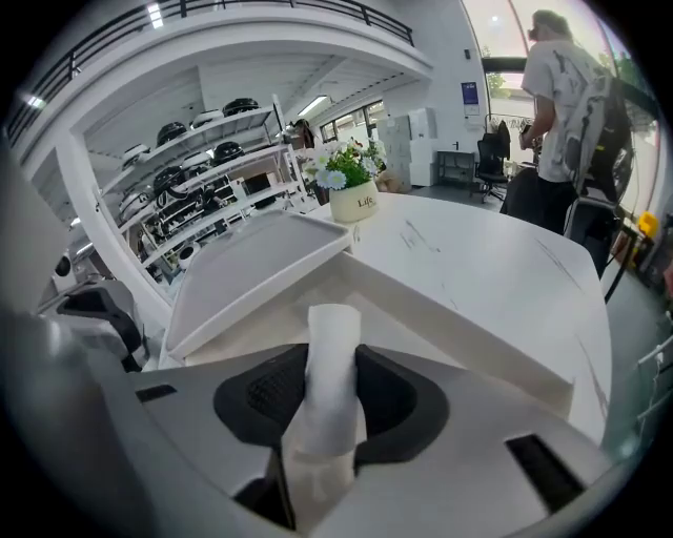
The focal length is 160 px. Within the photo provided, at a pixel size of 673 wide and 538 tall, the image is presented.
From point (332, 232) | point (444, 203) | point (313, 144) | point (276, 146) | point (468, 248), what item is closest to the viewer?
point (332, 232)

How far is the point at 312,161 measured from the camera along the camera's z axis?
0.953 feet

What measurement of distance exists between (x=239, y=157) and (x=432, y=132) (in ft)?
11.41

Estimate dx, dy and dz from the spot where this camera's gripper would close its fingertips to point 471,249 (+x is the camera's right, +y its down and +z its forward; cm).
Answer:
(21.6, -8.1, 9.5)

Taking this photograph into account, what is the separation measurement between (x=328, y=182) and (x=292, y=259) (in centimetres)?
21.0

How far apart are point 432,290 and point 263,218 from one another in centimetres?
29.6

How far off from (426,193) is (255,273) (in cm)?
341.2

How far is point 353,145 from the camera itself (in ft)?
0.89

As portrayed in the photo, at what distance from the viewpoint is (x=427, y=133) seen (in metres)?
2.33

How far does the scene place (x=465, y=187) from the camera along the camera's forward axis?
2.51 meters

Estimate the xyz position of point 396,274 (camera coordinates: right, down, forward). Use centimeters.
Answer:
(8.4, 1.0, 21.1)

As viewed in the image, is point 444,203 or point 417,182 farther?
point 417,182

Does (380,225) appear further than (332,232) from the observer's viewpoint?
Yes

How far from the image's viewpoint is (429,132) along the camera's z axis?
2.29 m

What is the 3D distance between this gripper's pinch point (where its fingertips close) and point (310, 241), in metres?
0.10

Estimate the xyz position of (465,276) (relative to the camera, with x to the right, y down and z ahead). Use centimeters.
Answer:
(16.5, 1.2, 17.1)

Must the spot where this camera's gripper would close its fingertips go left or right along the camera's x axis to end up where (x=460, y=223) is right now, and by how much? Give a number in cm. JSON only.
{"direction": "right", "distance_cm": 24.9}

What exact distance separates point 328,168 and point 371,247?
0.17 meters

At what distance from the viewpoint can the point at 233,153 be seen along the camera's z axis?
1172mm

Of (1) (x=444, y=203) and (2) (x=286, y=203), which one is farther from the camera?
(2) (x=286, y=203)

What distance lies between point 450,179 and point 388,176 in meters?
1.35

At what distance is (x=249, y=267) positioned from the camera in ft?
0.51

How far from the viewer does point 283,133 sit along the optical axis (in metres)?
1.27

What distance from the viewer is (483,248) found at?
195 mm

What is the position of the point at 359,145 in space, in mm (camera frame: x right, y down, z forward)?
(47, -249, 277)

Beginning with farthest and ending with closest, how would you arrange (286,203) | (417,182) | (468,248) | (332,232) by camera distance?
(417,182) → (286,203) → (468,248) → (332,232)
